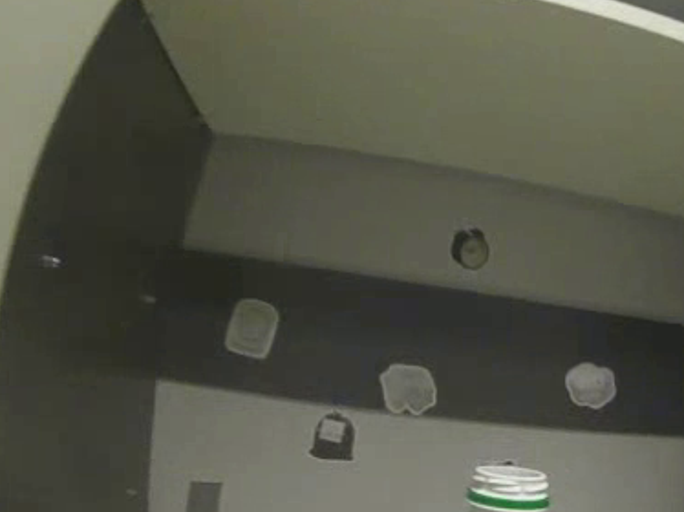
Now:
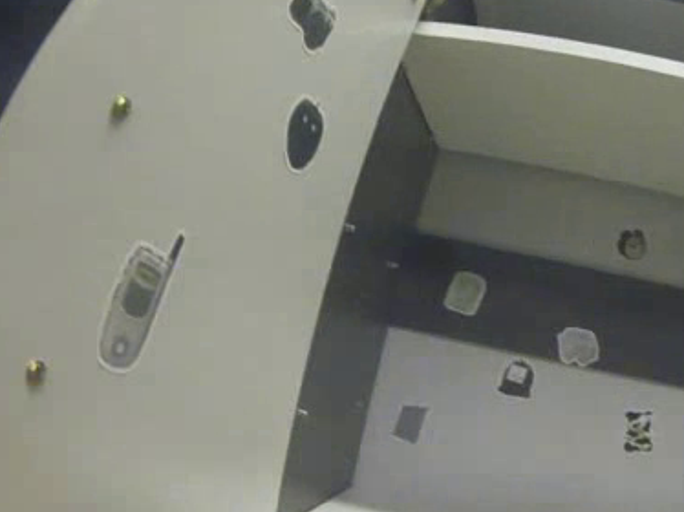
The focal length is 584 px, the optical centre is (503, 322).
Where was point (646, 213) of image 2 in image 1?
[486, 207]
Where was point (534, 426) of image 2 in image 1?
[363, 495]
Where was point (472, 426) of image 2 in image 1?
[283, 502]
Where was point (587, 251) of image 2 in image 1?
[414, 261]
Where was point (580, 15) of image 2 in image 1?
out of view
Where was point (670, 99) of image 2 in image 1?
[537, 43]
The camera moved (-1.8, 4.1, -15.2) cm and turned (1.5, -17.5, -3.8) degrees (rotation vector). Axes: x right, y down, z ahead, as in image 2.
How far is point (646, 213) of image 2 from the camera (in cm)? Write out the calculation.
Same point in image 1: (486, 207)
Lens distortion: too large to triangulate
Estimated depth ≈ 61.3 cm
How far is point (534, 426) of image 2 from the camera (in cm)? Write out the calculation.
Same point in image 1: (363, 495)
Lens distortion: too large to triangulate
Estimated depth ≈ 59.6 cm
